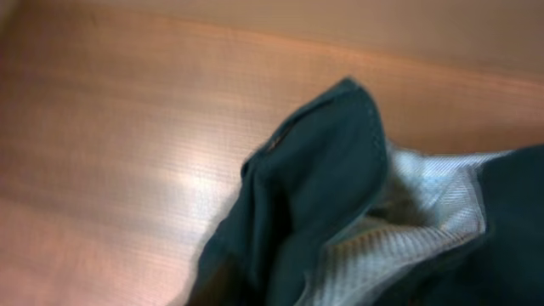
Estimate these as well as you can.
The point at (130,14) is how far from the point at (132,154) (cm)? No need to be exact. 20
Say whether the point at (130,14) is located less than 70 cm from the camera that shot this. yes
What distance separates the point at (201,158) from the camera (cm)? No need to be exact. 30
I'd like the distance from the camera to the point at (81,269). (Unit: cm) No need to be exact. 29
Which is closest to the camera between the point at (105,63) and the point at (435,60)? point at (435,60)
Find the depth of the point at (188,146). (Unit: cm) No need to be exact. 31
